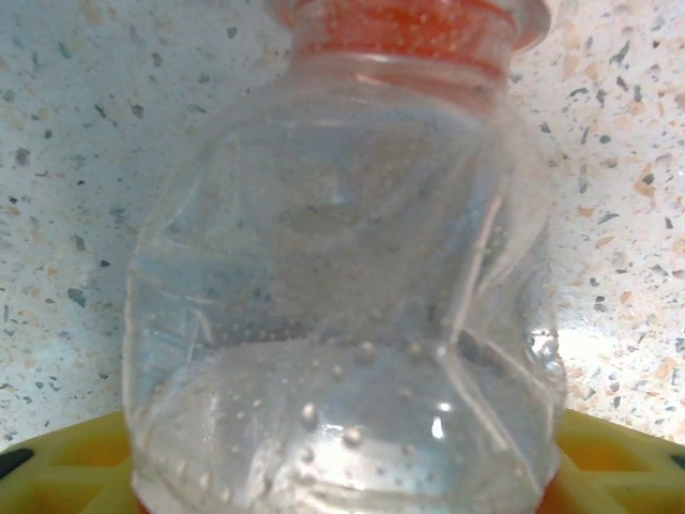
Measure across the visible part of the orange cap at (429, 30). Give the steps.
Actual span ≈ 3.9 cm
Endpoints: (280, 16), (513, 39)
Span in the image = √((513 - 280)² + (39 - 16)²) = 234 px
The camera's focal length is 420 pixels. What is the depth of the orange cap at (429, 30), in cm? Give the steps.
Depth = focal length · actual span / span in the image = 420 · 3.9 / 234 = 7.0 cm
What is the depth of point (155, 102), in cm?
7.4
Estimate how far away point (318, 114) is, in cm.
7.0
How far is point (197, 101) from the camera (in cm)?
7.4
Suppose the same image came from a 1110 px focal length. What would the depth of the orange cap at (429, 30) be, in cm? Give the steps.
Depth = focal length · actual span / span in the image = 1110 · 3.9 / 234 = 18.5 cm
